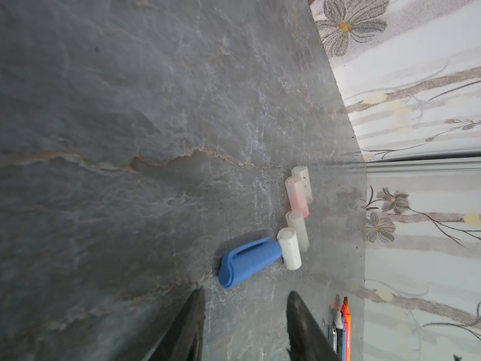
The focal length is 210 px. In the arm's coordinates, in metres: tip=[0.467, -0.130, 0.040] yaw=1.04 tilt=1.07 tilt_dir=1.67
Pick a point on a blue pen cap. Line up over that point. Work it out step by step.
Blue pen cap: pixel (251, 257)
Spot straight below the gripper: (209, 287)
Gap right in the picture ≈ 0.029 m
Gap up in the picture ≈ 0.009 m
Picture right, in the arm's axes = (cos(yaw), sin(yaw)) = (cos(1.04), sin(1.04)) = (0.506, 0.862)
Picture up, in the arm's axes = (-sin(yaw), cos(yaw)) = (-0.862, 0.506)
Move = gap right × picture right + gap up × picture up = 0.029 × (0.506, 0.862) + 0.009 × (-0.862, 0.506) = (0.007, 0.030) m
Goal = tip + move = (0.467, -0.130) + (0.007, 0.030) = (0.474, -0.100) m
Distance to move = √(0.007² + 0.030²) = 0.031 m
Lined up already (within 0.02 m)? 0.031 ≥ 0.02, so no
